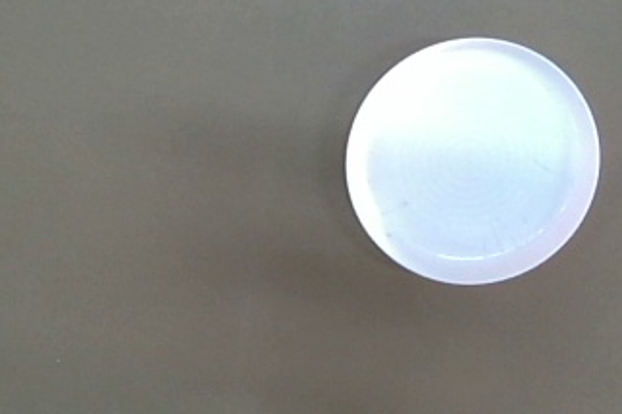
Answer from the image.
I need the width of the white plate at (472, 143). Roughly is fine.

About 184 millimetres across.

